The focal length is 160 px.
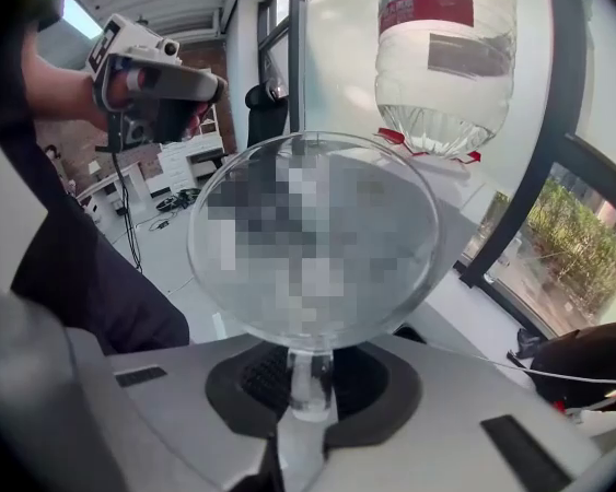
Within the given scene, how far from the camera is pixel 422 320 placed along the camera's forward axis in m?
0.569

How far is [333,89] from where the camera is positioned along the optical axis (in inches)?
35.25

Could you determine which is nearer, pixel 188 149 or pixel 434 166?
pixel 434 166

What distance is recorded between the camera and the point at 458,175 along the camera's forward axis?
0.199m

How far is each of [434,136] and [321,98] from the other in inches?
51.65

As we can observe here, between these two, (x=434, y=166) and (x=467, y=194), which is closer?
(x=467, y=194)

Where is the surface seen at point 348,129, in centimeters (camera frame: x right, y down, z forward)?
(27.0, -81.3, 97.9)

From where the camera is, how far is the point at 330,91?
924 mm

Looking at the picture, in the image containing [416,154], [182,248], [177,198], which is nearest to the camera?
[416,154]

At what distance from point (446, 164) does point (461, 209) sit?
0.137 metres

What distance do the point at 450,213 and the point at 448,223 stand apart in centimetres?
1.3

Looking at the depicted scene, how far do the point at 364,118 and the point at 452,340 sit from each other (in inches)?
49.10

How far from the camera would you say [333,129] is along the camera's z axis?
3.601 ft

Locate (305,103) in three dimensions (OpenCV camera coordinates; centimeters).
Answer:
(-4.3, -127.4, 119.5)

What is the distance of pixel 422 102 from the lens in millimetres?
153

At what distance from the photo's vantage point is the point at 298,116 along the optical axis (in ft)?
4.158

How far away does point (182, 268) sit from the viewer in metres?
1.198
